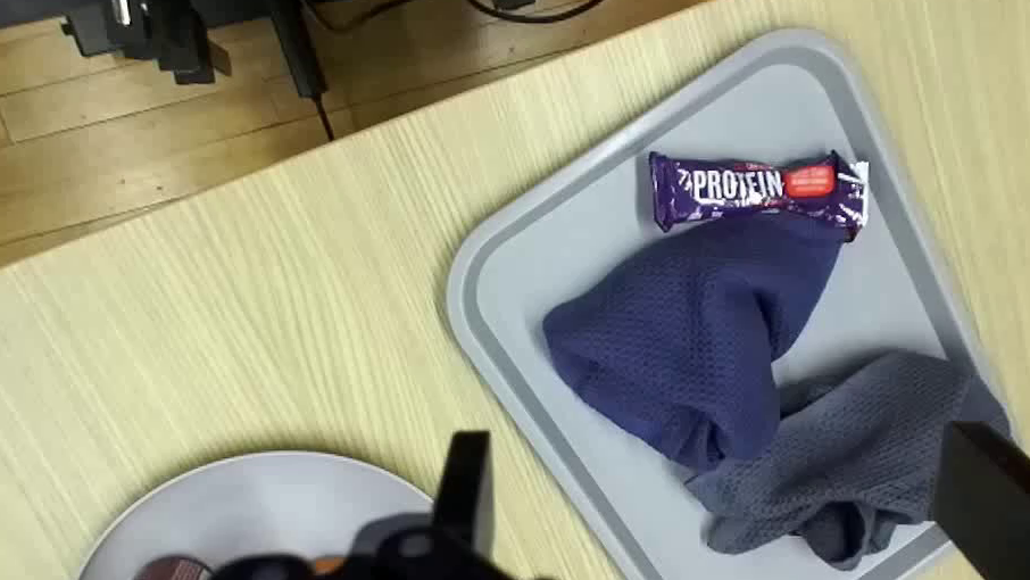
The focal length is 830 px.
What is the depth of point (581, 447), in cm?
56.6
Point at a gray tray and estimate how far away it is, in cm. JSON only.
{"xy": [777, 106], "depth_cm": 53.2}
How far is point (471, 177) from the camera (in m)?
0.50
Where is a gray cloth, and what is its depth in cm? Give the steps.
Position in the image: (838, 485)
Opposite edges: (752, 549), (957, 367)
Size in pixels = sqrt((957 - 752)^2 + (549 - 367)^2) = 274 px
Physical size ≈ 18.5 cm
Depth = focal length * physical size / size in pixels = 830 * 18.5 / 274 = 56.0 cm
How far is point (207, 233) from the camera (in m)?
0.48
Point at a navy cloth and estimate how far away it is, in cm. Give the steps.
Position in the image: (666, 342)
Opposite edges: (638, 436), (716, 221)
Size in pixels = sqrt((716 - 638)^2 + (436 - 221)^2) = 229 px
Physical size ≈ 14.3 cm
Depth = focal length * physical size / size in pixels = 830 * 14.3 / 229 = 51.8 cm
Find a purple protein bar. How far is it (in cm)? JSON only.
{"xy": [706, 189], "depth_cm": 51.2}
